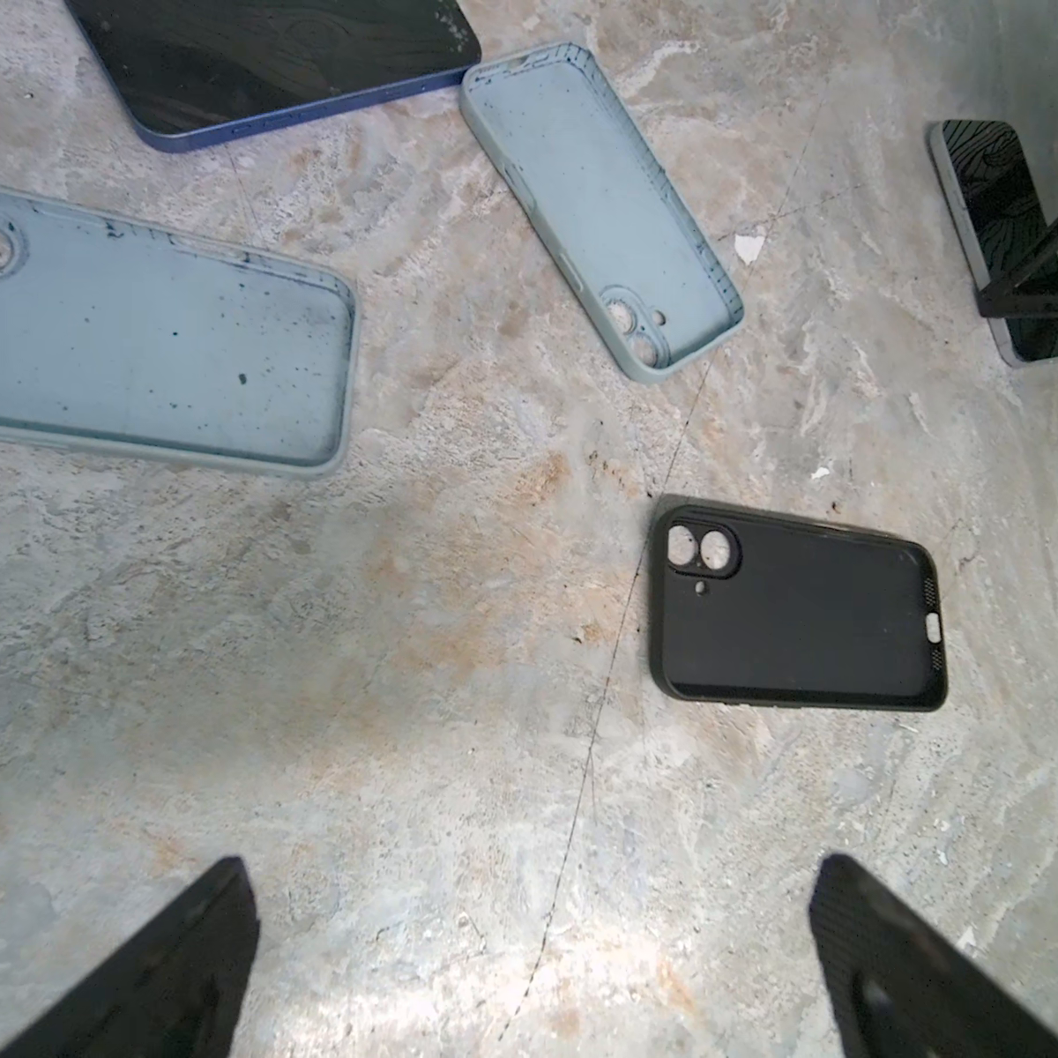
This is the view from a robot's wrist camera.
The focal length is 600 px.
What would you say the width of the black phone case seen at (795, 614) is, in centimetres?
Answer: 8.0 cm
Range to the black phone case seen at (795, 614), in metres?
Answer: 0.263 m
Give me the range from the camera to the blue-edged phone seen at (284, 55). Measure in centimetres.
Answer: 23.2 cm
